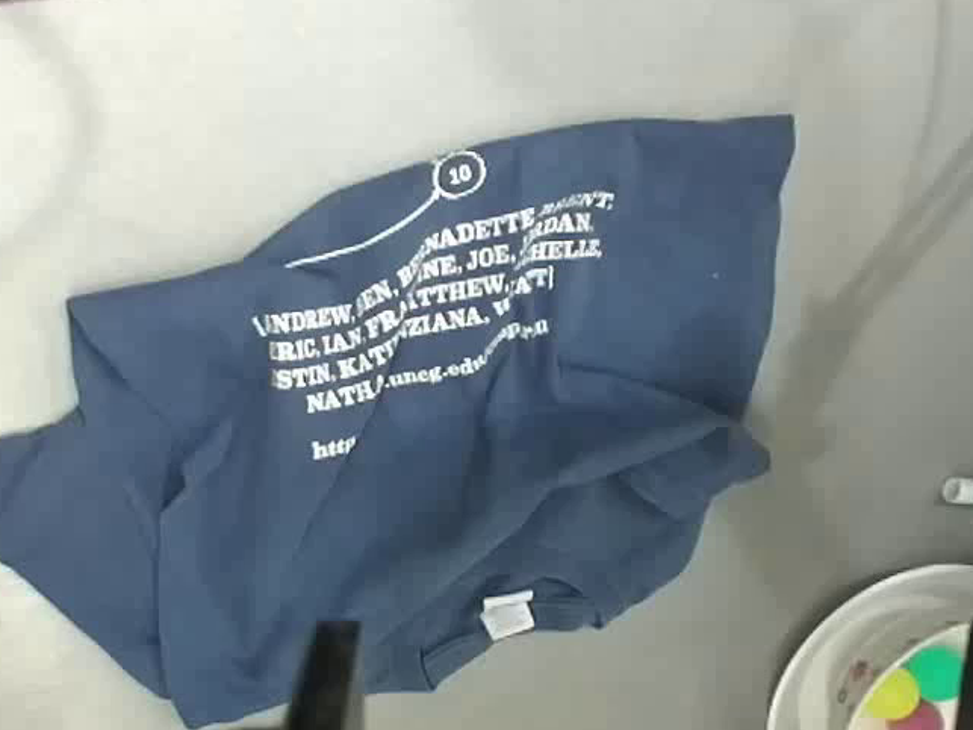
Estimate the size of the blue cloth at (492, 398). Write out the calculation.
True size: about 49.2 cm
Edges: (21, 573), (772, 296)
Size in the image = sqrt((772 - 21)^2 + (573 - 296)^2) = 800 px
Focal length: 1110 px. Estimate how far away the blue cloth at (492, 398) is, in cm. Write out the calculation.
Depth = focal length * true size / size in the image = 1110 * 49.2 / 800 = 68.3 cm
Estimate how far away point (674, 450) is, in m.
0.72
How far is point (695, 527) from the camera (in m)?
0.75
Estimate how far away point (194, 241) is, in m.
0.61
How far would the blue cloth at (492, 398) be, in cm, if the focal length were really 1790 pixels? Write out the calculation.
Depth = focal length * true size / size in the image = 1790 * 49.2 / 800 = 110.1 cm
